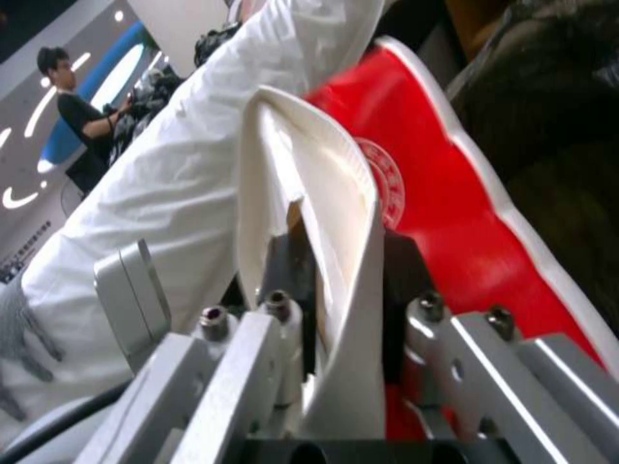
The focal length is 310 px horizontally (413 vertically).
<question>Camera distance of the spot at (320,20)?</question>
<answer>77.5 centimeters</answer>
<question>Camera distance of the spot at (92,347)?</question>
<answer>55.4 centimeters</answer>
<question>Camera distance of the spot at (42,376)?</question>
<answer>53.2 centimeters</answer>
<question>Camera distance of the spot at (189,167)?</question>
<answer>63.3 centimeters</answer>
<question>Camera distance of the spot at (441,59)?</question>
<answer>102.5 centimeters</answer>
<question>Camera distance of the spot at (166,193)?</question>
<answer>61.6 centimeters</answer>
